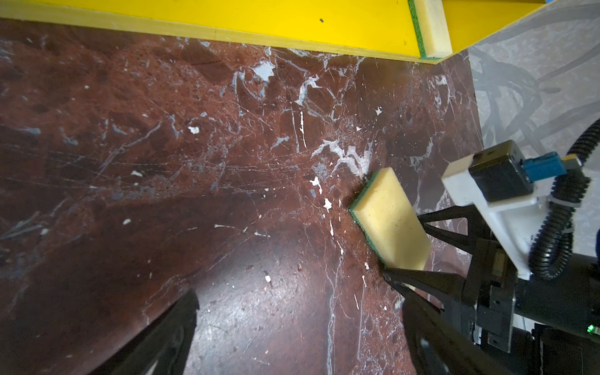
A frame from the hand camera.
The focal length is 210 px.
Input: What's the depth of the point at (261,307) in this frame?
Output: 157mm
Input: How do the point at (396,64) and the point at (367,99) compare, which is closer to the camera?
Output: The point at (367,99)
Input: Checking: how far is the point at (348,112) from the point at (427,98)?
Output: 208mm
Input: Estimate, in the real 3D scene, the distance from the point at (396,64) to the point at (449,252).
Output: 289mm
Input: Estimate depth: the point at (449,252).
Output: 344mm
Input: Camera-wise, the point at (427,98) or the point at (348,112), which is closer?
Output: The point at (348,112)
